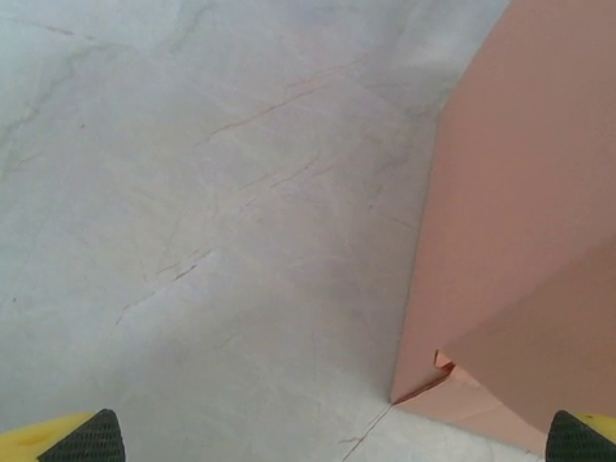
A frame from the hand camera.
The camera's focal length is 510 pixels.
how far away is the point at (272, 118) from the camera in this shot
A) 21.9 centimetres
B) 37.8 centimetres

A)

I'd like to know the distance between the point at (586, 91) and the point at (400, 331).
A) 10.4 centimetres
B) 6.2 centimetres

A)

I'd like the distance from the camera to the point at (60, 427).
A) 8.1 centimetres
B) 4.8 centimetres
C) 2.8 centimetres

A)

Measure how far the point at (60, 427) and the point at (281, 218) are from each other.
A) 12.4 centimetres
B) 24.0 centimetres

A)

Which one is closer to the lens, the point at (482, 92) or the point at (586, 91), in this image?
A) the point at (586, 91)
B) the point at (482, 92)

A)

